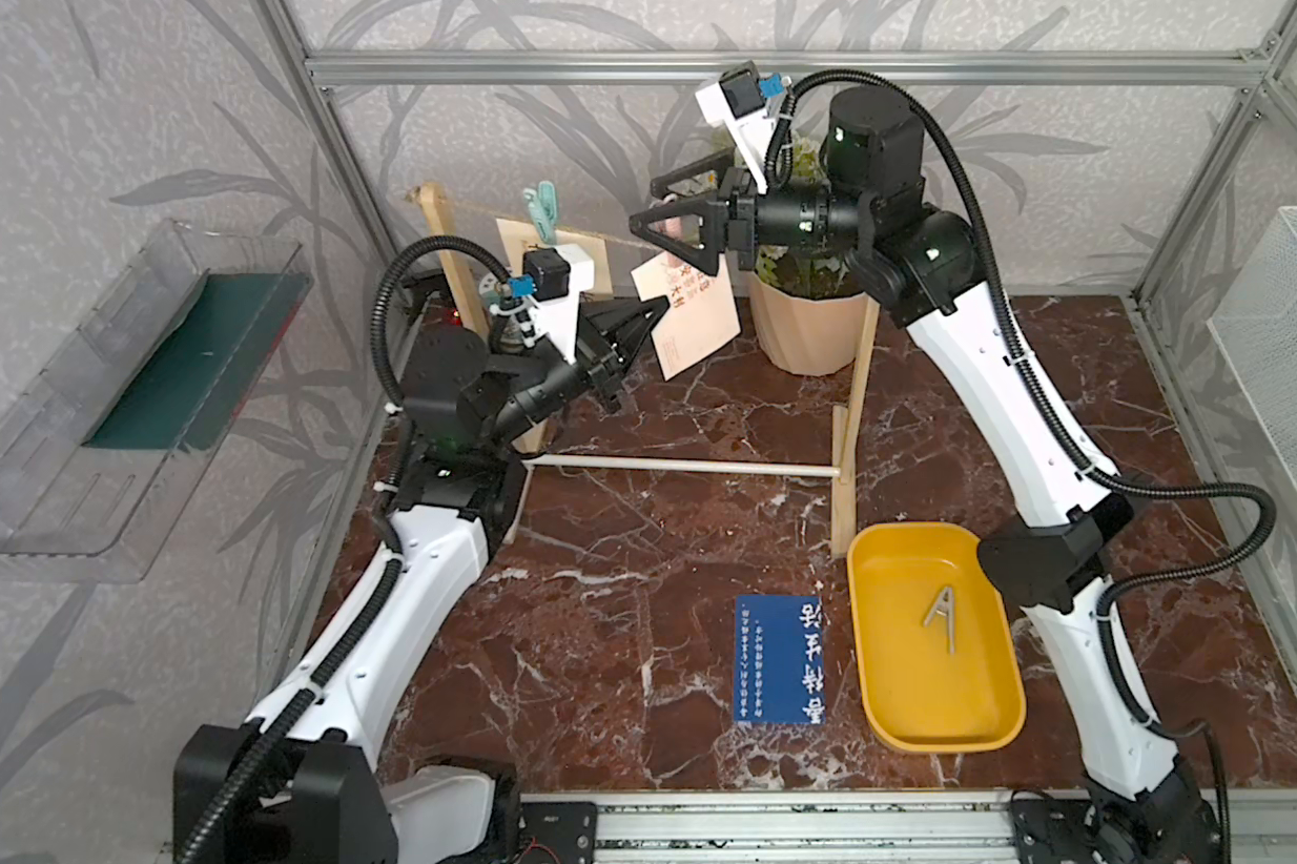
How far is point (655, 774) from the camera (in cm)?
79.3
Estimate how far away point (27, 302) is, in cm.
61.8
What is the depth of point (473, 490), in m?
0.577
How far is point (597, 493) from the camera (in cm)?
100.6
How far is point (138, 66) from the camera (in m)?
0.727
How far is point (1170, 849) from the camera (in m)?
0.690
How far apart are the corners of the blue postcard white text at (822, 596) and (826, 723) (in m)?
0.136
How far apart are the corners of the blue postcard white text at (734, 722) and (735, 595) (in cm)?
13.6
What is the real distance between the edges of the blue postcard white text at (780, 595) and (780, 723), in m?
0.140
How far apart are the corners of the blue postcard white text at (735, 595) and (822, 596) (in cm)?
10.2
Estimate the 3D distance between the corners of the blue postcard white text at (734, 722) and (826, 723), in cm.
9.9
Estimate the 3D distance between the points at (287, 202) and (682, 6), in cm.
54.4
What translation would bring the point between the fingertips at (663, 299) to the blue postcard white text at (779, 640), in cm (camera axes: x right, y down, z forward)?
11.2, 37.3, 19.0
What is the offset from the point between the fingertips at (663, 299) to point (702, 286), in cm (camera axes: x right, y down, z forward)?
3.4, -1.3, 2.1
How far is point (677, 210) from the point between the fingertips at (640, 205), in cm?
6.5
